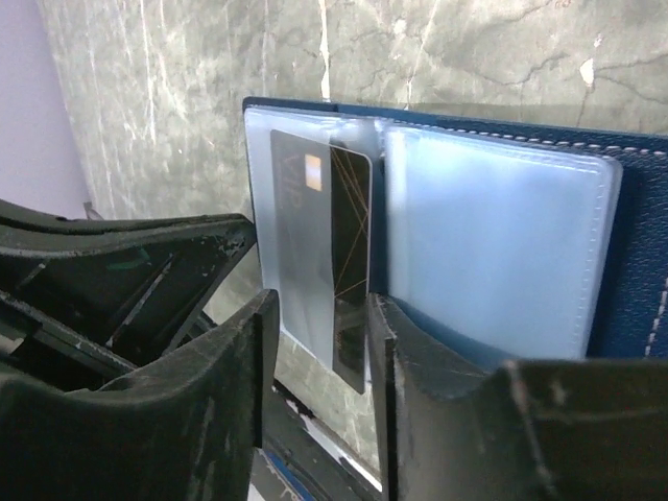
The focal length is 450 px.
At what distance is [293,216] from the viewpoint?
0.166m

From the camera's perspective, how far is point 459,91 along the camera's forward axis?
0.365ft

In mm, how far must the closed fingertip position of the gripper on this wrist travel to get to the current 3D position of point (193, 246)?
80

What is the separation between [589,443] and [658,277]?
0.228ft

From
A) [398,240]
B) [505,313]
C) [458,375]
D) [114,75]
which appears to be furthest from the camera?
[114,75]

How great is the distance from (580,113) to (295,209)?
0.318 feet

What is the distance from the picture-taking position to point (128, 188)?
0.402 meters

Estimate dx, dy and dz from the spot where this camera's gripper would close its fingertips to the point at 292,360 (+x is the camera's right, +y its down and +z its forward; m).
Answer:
(-0.018, 0.039, 0.084)

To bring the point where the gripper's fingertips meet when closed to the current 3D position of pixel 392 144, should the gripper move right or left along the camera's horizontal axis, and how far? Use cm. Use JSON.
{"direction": "right", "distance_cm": 1.9}

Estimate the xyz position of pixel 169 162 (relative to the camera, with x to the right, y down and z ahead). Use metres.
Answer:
(-0.107, -0.057, 0.295)

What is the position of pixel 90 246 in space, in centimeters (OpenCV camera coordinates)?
(-9.5, -0.1, 17.7)

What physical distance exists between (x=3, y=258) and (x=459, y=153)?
162 mm

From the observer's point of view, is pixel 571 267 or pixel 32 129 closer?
pixel 571 267

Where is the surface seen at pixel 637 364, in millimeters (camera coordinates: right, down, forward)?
(24, 9, 35)

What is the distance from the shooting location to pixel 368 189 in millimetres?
129

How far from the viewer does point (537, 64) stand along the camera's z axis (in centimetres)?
9.5

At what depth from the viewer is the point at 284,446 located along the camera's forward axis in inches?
10.76

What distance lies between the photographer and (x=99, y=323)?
189 millimetres

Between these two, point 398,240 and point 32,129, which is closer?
point 398,240

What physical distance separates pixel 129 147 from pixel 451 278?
0.323 m

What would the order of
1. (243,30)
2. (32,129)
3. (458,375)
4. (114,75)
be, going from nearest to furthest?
(458,375) → (243,30) → (114,75) → (32,129)

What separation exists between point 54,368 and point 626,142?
0.200 m

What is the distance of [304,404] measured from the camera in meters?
0.238

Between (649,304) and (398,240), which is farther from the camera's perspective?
(398,240)

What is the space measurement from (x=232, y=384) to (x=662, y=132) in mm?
95

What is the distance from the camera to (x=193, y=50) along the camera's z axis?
0.222 metres

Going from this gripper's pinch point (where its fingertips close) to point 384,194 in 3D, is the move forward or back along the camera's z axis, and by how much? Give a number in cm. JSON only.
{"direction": "back", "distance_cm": 2.0}
